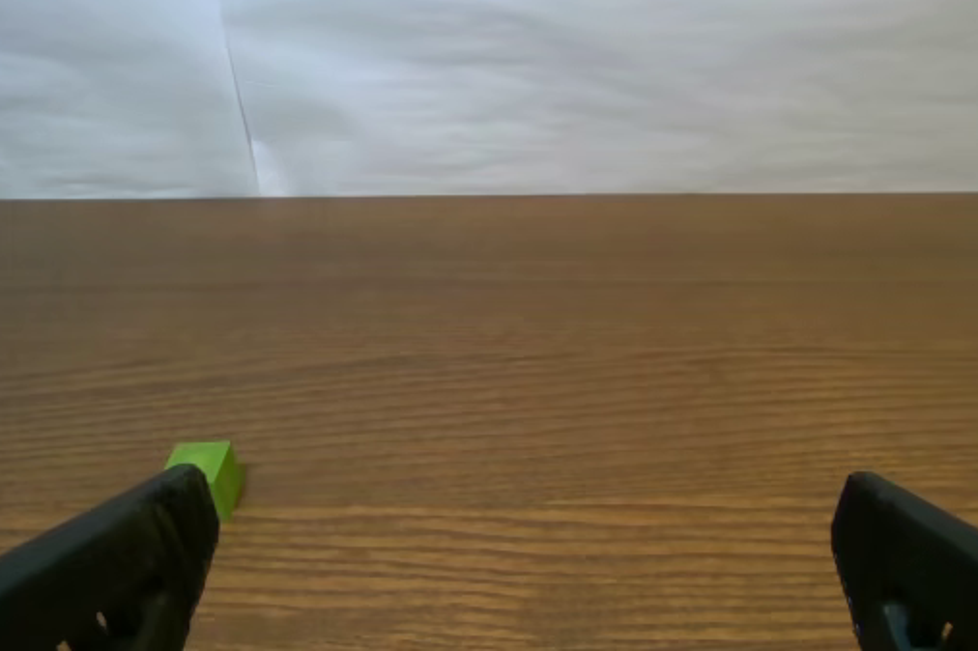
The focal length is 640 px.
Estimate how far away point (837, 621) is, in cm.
26.1
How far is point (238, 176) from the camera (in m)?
0.613
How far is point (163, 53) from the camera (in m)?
0.547
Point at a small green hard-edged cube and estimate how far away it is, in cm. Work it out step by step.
Location: (221, 464)
Endpoints: (187, 443), (239, 494)
Span in the image = √((239 − 187)² + (494 − 443)²) = 73 px
Actual span ≈ 3.6 cm
Depth = focal length × actual span / span in the image = 640 × 3.6 / 73 = 31.6 cm
